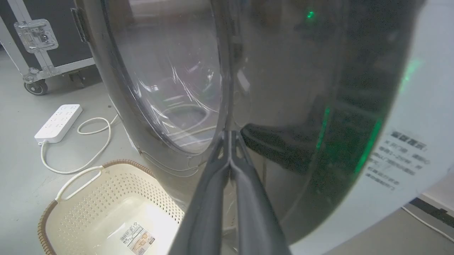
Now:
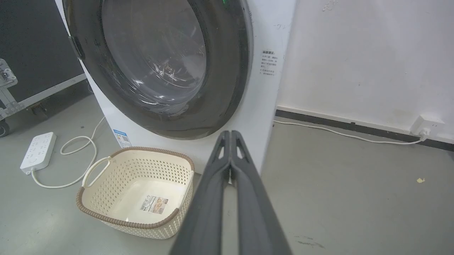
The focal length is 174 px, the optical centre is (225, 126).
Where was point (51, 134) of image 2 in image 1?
[77, 106]
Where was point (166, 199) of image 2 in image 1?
[152, 238]
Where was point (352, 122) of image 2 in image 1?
[439, 208]
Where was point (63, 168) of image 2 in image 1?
[71, 149]
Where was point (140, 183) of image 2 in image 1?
[133, 201]
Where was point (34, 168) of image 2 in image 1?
[46, 141]
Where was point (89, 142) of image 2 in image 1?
[107, 127]
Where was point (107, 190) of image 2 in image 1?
[90, 204]
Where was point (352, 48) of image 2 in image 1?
out of view
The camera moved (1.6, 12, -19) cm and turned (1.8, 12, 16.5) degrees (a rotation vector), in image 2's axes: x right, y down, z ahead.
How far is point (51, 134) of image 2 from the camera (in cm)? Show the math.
Same point in image 1: (77, 106)
Lens distortion: too large to triangulate
Estimated depth ≈ 84.9 cm
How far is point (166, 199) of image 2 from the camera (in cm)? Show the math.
Same point in image 1: (152, 238)
Lens distortion: small
Corrected for the turn = (152, 238) rotated by (-1.8, -12, -16.5) degrees = (145, 281)
Shift in y = 281 - 199 = 82 px
Pixels from centre = 281 - 126 = 155 px
Depth = (focal length × move down - pixels from centre × move ahead) / shift = (174 × 12 - 155 × (-19)) / 82 = (2088 - (-2945)) / 82 = 5033 / 82 = 61.4 cm
